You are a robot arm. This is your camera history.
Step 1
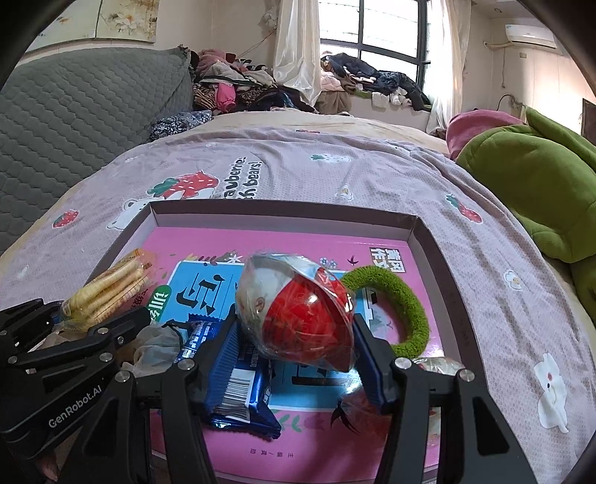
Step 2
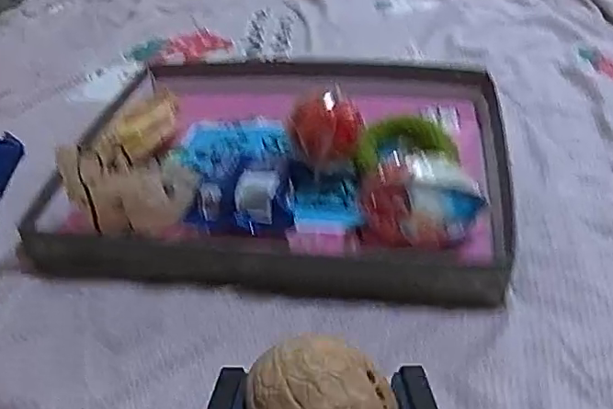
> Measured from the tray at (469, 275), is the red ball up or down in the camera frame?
up
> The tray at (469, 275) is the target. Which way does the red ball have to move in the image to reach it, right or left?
right
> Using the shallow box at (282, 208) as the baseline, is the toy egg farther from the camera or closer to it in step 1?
closer
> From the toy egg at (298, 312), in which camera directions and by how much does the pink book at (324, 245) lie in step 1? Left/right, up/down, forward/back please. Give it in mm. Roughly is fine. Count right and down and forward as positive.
+26, -35, +125
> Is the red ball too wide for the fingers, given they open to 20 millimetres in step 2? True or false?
true
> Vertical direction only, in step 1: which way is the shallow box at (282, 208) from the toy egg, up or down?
up
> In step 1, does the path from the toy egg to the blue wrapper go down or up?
down
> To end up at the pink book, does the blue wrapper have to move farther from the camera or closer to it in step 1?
farther
